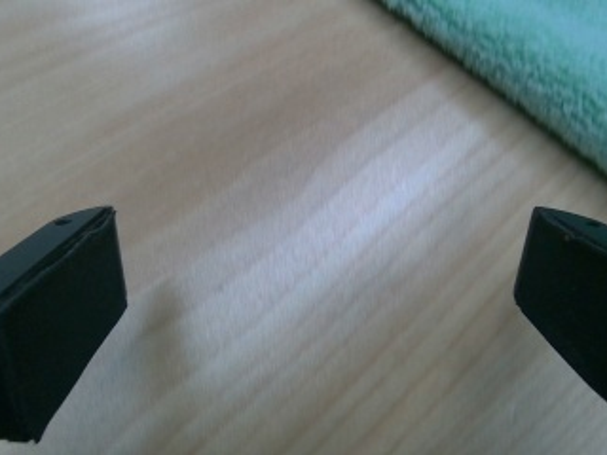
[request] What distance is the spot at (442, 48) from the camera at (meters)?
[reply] 0.151 meters.
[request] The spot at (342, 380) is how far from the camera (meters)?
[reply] 0.105 meters.
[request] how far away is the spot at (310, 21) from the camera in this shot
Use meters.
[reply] 0.156 meters.
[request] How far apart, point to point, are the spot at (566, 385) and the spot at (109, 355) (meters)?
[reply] 0.118 meters.
